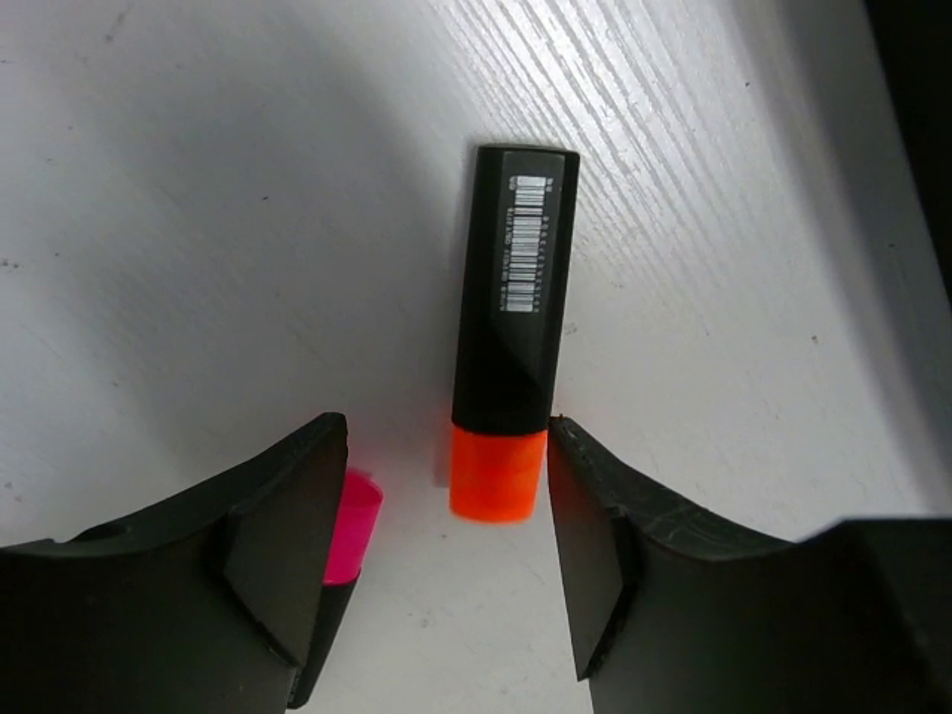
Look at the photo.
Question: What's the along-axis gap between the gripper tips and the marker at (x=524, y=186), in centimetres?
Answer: 3.3 cm

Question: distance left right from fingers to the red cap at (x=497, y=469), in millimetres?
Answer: Right 14 mm

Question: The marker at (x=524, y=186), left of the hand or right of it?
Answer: Right

